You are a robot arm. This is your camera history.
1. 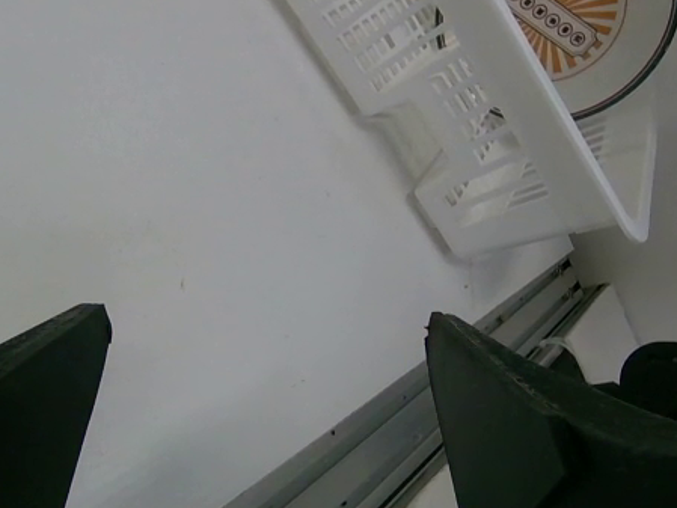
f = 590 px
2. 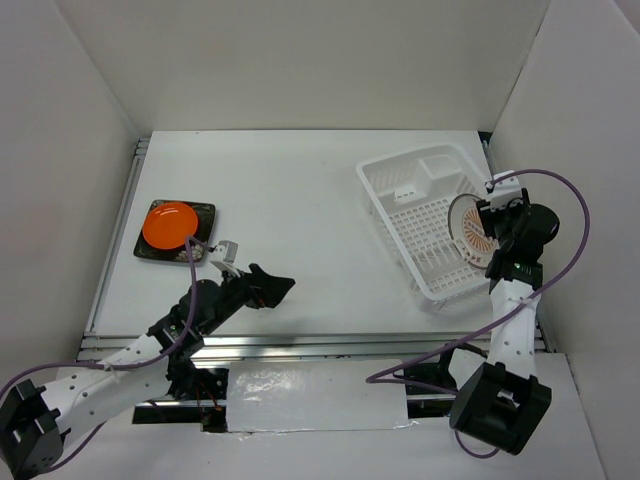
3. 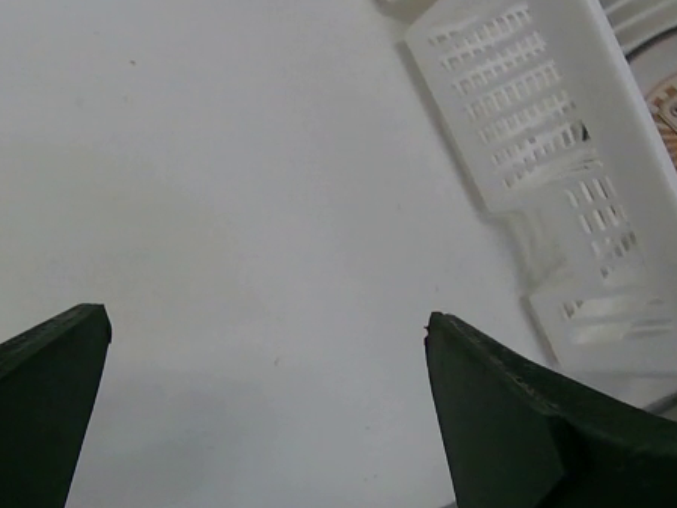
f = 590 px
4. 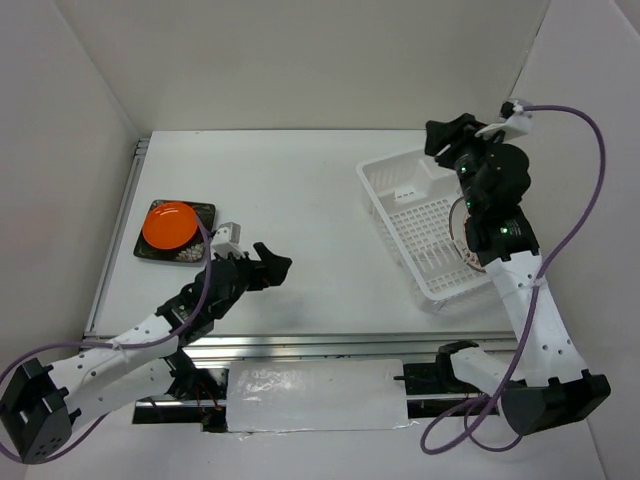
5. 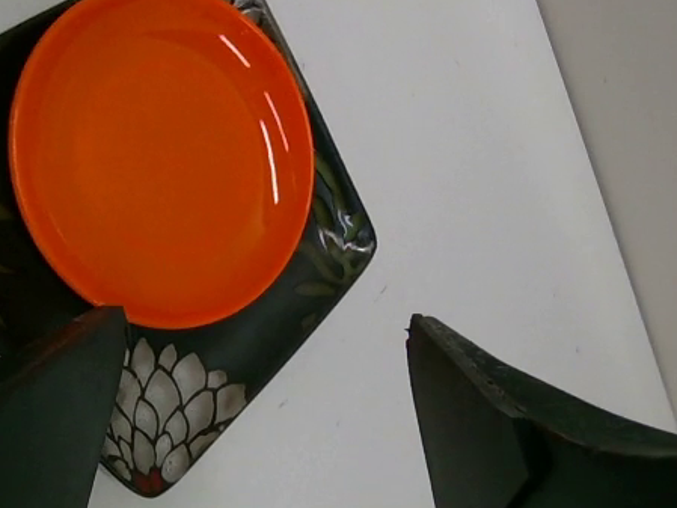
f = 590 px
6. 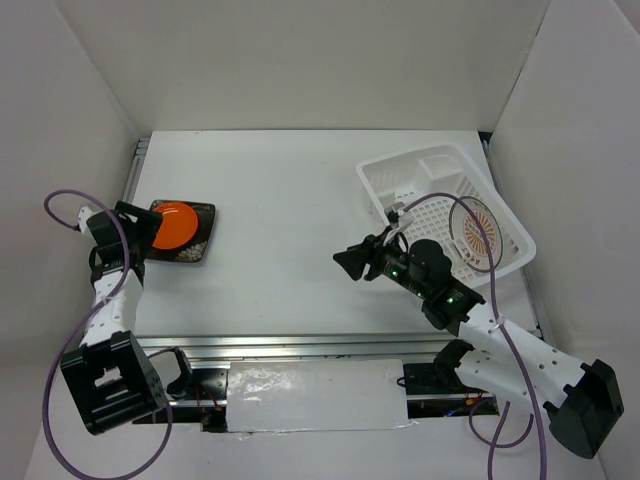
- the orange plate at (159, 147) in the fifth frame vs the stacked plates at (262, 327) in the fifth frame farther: stacked plates
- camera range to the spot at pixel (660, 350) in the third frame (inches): 16
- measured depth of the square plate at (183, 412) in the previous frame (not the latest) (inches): 11
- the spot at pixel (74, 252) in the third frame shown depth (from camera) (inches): 10
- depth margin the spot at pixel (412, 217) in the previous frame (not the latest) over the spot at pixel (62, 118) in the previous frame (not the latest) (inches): 8
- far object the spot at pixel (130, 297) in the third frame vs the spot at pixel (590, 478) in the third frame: spot at pixel (130, 297) in the third frame
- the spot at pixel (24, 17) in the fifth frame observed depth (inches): 9
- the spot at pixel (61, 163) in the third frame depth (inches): 11
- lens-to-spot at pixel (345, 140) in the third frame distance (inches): 16
